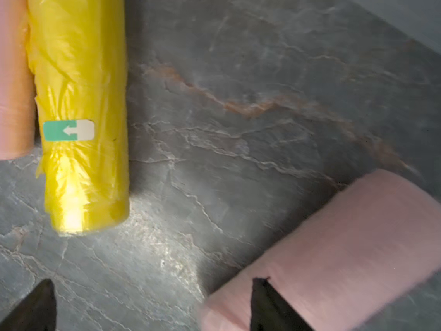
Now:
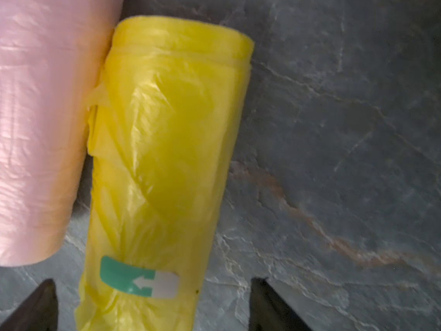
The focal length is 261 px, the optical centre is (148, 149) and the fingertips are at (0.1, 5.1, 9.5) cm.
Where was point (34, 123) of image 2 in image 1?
out of view
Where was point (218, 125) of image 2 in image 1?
[96, 14]
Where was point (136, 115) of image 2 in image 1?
[43, 21]
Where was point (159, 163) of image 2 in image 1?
[63, 48]
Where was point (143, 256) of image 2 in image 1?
[66, 112]
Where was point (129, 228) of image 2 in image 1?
[55, 97]
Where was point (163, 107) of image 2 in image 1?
[58, 11]
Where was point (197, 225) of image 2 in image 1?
[100, 85]
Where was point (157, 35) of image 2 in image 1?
out of view
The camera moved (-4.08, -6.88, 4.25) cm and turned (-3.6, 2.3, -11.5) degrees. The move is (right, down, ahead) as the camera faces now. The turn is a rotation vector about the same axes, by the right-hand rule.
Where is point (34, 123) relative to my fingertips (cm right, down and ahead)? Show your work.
Match in image 1: out of view, so can't triangulate
Depth by eye ≈ 9.3 cm
Right of the camera = (x - centre x) × depth / focal length = (34 - 148) × 9.3 / 261 = -4.1 cm
Down from the camera = (y - centre y) × depth / focal length = (123 - 149) × 9.3 / 261 = -0.9 cm
Offset = (right, down, depth) - fingertips = (-4.1, -0.9, 9.3) - (0.1, 5.1, 9.5) = (-4.2, -6.0, -0.2) cm
Between the fingers? no
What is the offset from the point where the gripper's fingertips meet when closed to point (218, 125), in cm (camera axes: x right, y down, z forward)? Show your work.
Match in image 1: (96, 14)
Lens distortion: small, but non-square pixels can throw off triangulation
Depth by eye ≈ 8.4 cm
Right of the camera = (x - centre x) × depth / focal length = (218 - 148) × 8.4 / 261 = 2.3 cm
Down from the camera = (y - centre y) × depth / focal length = (125 - 149) × 8.4 / 261 = -0.8 cm
Offset = (right, down, depth) - fingertips = (2.3, -0.8, 8.4) - (0.1, 5.1, 9.5) = (2.2, -5.9, -1.1) cm
Between the fingers? no
